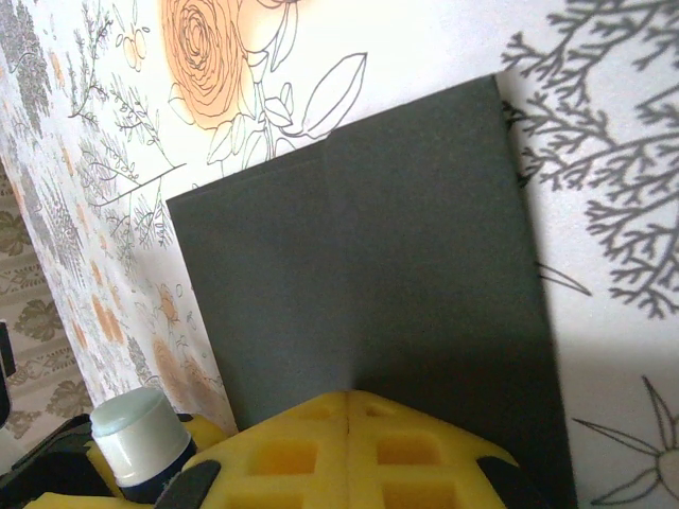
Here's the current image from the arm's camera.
### Note to self: check how much farther pixel x=143, y=62 is from the camera than pixel x=619, y=232.
~8.0 centimeters

### How far off is pixel x=219, y=18 from whoever took this picture?
~9.0 centimeters

### How far back from the lens is pixel x=253, y=138?
~9.4 centimeters

### Tell me the distance between the camera and pixel x=445, y=251.
~6.2 centimeters

